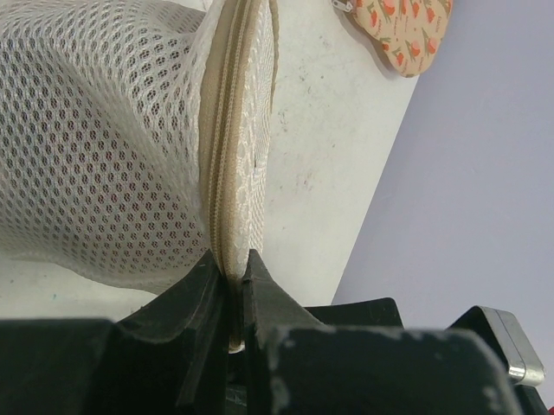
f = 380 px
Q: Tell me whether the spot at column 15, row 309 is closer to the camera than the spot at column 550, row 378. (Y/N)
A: Y
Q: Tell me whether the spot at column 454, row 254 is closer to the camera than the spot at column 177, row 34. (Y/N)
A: N
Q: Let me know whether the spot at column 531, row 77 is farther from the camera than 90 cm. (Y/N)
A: N
